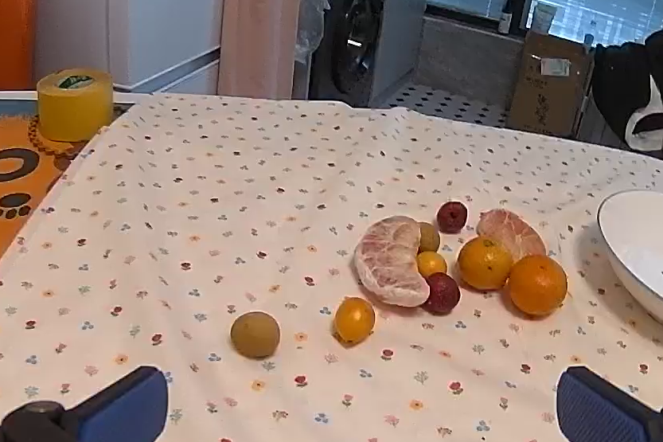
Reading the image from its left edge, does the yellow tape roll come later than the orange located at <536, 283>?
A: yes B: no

B

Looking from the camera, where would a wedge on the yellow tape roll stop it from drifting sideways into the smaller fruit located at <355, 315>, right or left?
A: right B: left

A

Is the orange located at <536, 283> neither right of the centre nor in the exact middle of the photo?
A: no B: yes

A

